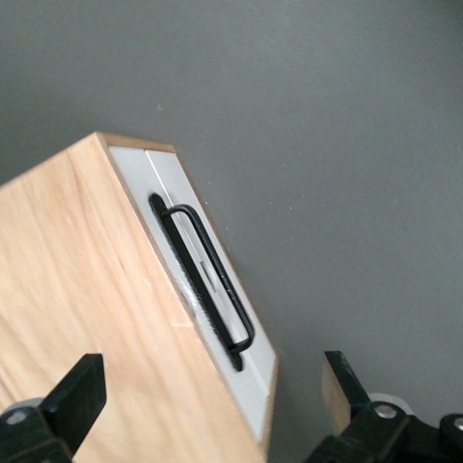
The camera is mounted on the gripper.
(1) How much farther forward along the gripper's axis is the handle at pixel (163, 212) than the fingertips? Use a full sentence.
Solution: Counting only the direction the gripper points, the handle at pixel (163, 212) is ahead of the jaw tips by 21.7 cm.
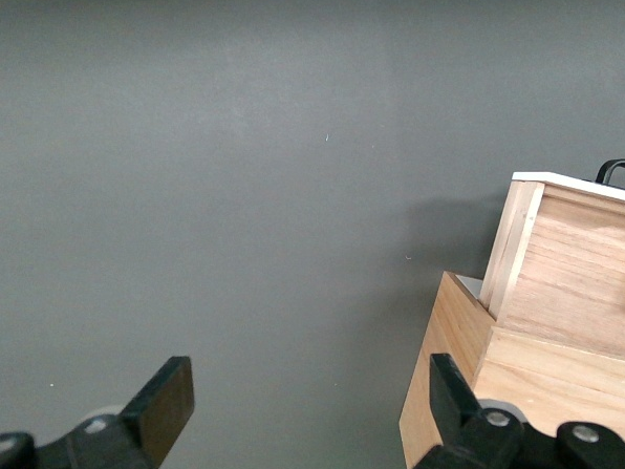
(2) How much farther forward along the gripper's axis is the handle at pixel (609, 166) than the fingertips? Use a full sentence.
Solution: Counting only the direction the gripper points, the handle at pixel (609, 166) is ahead of the jaw tips by 25.8 cm.
